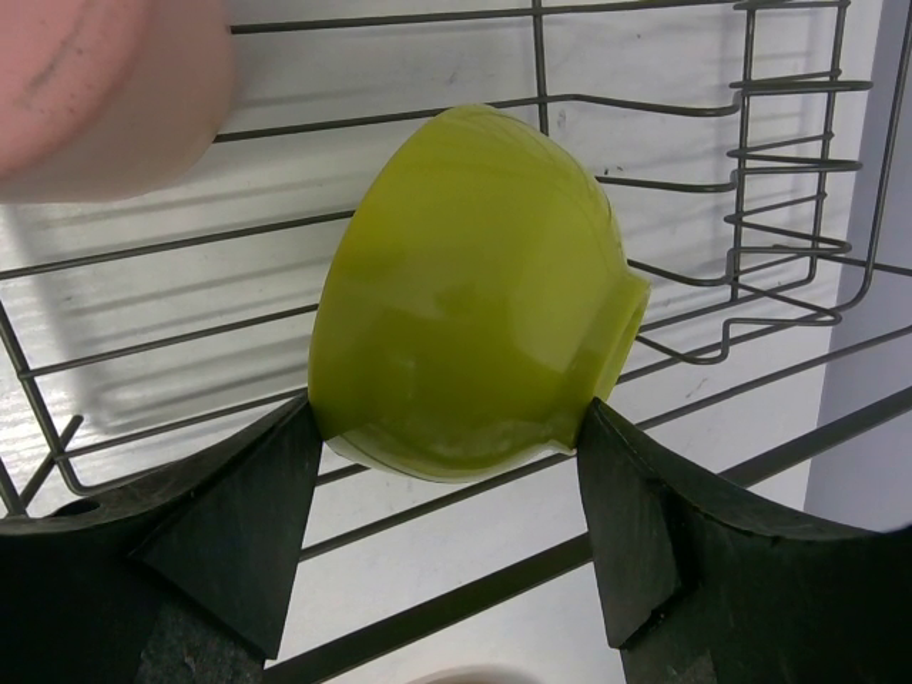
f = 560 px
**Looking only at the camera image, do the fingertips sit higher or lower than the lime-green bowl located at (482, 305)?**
Lower

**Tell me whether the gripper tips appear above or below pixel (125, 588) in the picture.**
Above

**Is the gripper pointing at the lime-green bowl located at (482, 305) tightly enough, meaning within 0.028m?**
No

